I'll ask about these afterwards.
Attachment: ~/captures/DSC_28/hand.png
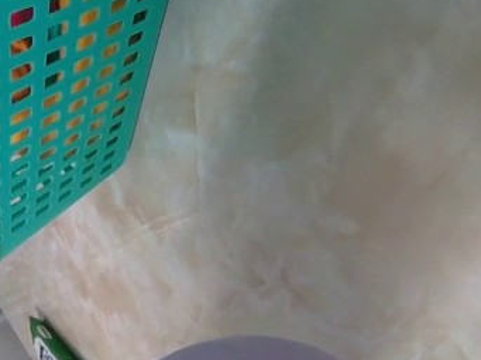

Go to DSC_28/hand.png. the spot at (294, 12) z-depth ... 18.6 cm
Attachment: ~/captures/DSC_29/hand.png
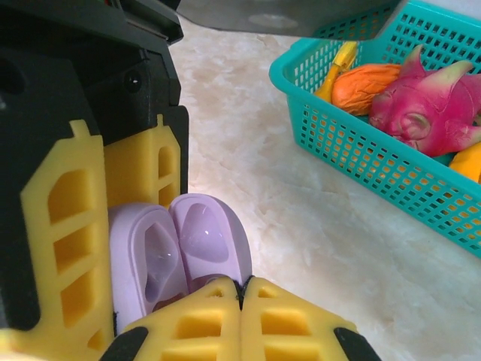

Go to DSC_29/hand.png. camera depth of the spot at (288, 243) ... 30.3 cm
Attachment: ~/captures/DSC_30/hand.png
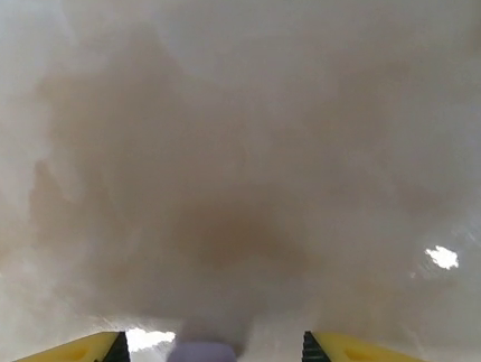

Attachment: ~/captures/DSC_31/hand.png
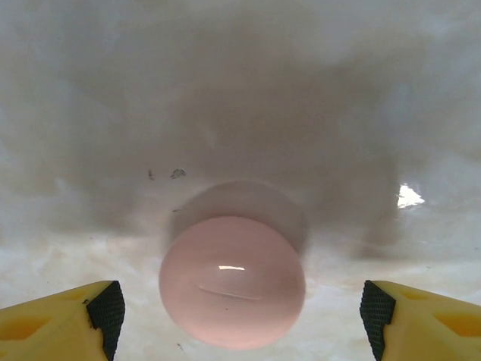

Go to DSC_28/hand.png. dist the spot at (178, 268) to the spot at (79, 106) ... 12.1 cm
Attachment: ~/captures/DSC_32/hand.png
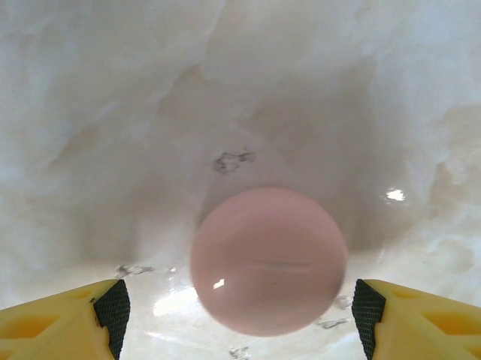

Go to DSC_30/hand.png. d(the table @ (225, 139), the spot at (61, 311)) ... 5.8 cm
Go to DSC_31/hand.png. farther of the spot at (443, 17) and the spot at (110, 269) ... The spot at (110, 269)
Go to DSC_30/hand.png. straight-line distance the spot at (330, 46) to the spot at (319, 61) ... 0.3 cm
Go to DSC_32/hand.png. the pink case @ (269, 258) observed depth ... 9.5 cm
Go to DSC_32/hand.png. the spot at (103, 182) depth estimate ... 9.7 cm
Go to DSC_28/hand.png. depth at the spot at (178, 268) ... 31.2 cm
